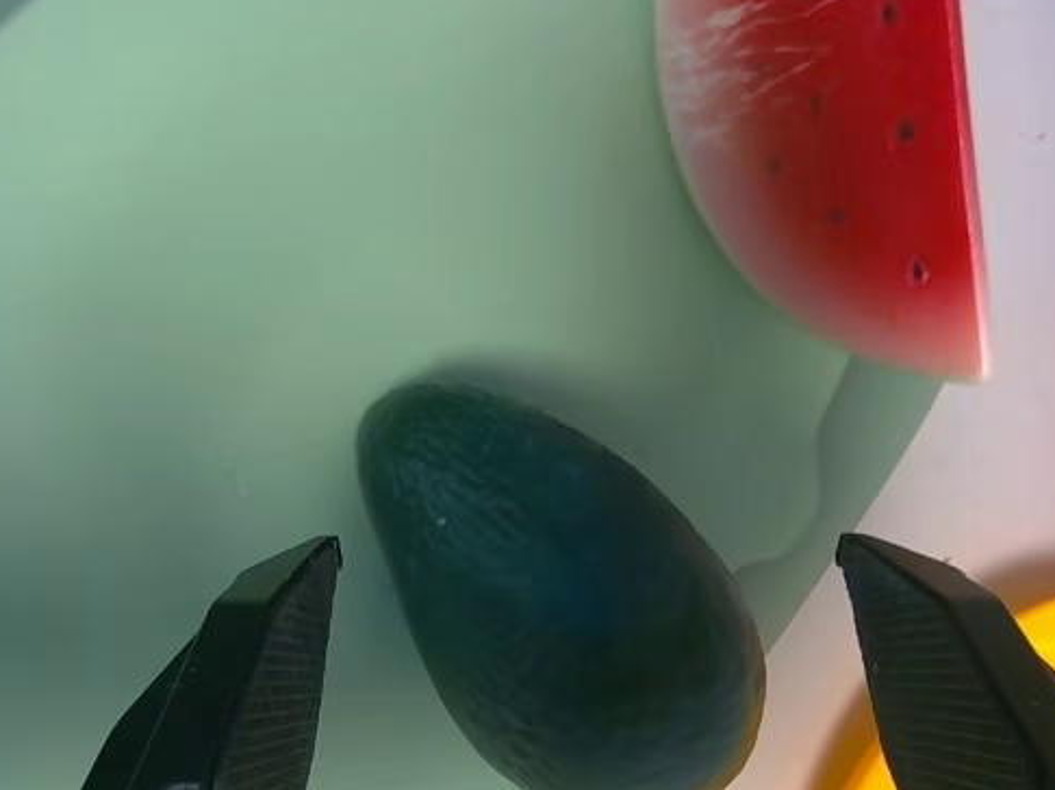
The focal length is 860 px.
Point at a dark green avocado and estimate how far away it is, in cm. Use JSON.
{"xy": [587, 639], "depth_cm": 14.6}
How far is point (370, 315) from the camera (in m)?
0.18
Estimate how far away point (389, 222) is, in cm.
18.1
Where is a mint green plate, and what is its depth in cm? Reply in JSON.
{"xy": [176, 226], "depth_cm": 16.8}
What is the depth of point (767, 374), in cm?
21.3
